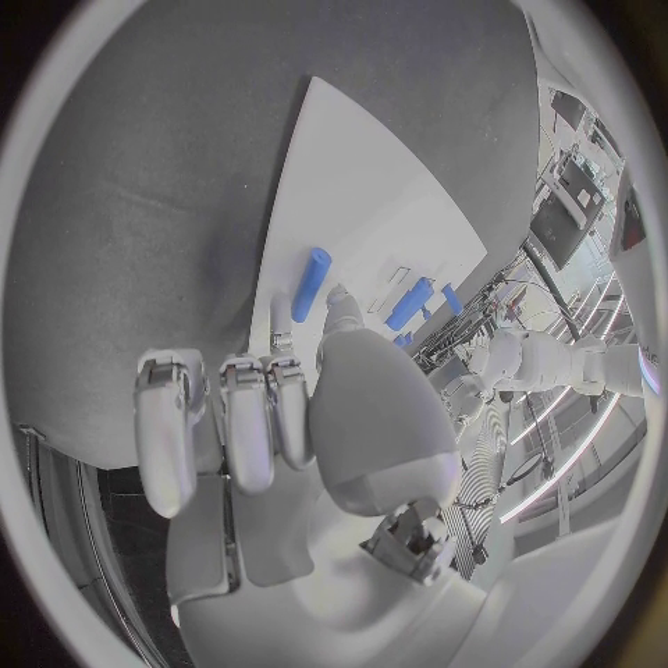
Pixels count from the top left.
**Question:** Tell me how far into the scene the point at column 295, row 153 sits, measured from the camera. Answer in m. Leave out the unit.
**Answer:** 0.073

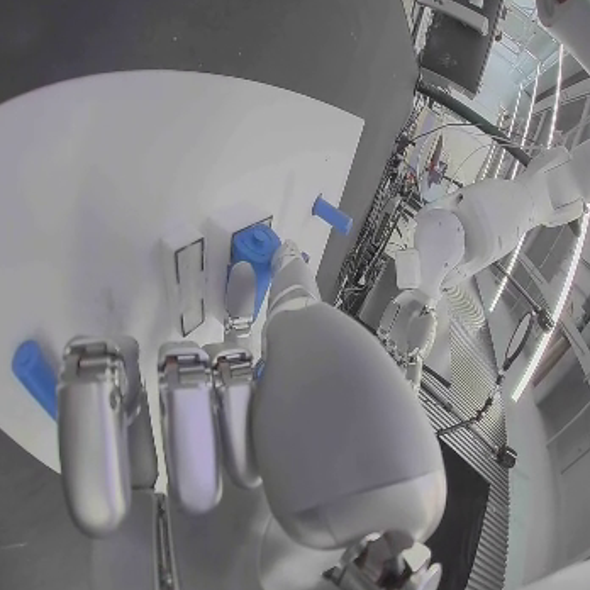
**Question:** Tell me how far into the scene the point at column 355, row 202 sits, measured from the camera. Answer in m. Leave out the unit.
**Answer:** 0.423

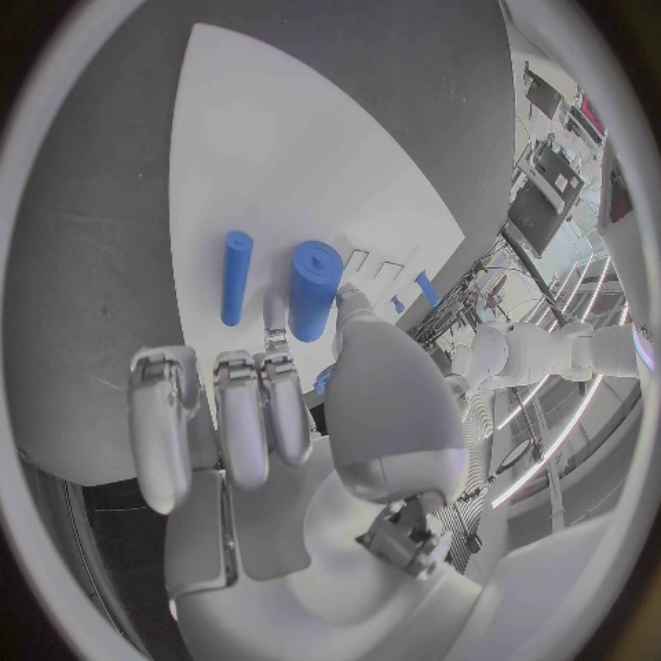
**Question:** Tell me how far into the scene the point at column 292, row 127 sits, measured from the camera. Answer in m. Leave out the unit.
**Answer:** 0.065

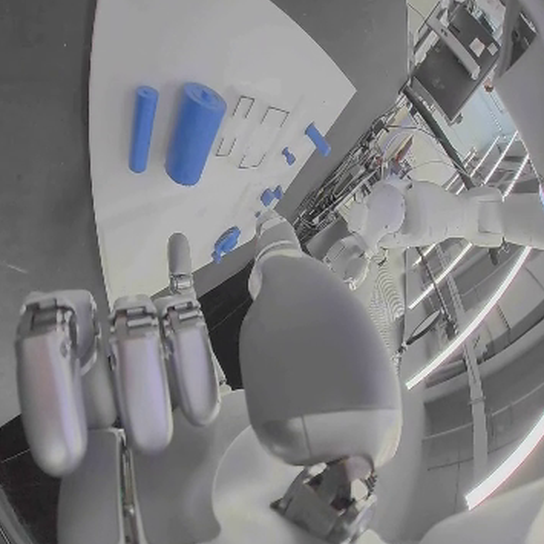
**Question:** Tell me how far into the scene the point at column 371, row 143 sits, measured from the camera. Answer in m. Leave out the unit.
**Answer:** 0.636

